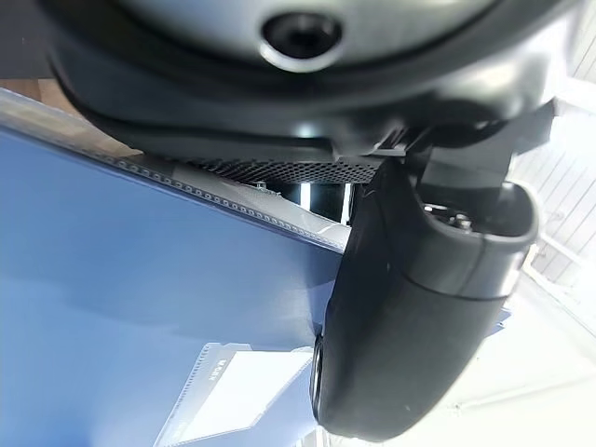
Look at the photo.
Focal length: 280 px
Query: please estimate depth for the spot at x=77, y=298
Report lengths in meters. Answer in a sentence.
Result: It's about 0.092 meters away.
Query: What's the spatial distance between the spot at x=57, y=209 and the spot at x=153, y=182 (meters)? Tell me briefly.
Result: Around 0.027 meters, point to point.
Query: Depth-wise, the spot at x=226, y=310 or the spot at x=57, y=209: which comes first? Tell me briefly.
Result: Closer: the spot at x=57, y=209
